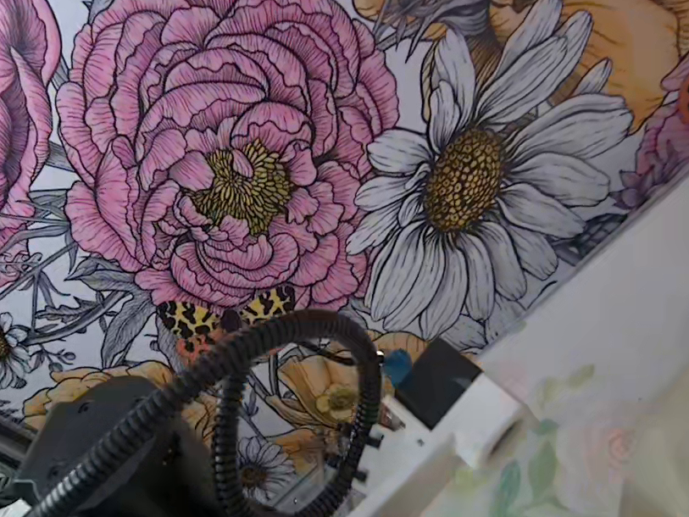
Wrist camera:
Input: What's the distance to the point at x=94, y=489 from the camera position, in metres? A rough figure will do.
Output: 0.18 m
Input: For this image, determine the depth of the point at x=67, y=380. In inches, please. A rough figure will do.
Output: 25 in
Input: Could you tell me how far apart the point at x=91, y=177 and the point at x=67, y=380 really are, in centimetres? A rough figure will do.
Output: 24 cm
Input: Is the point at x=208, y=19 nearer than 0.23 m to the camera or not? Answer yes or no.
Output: No
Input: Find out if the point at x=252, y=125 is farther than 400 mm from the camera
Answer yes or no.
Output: Yes
